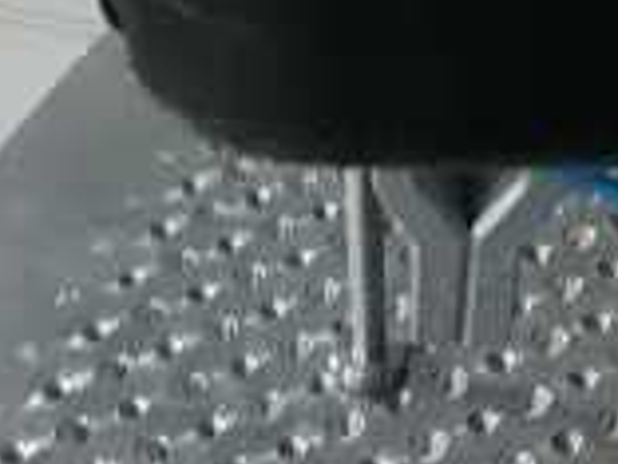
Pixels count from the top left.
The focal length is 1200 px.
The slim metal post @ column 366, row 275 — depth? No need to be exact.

Depth: 0.27 m.

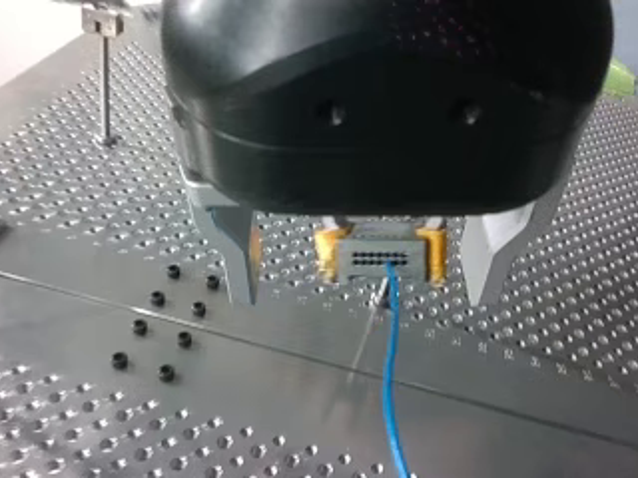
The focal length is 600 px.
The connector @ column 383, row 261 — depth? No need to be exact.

Depth: 0.32 m.

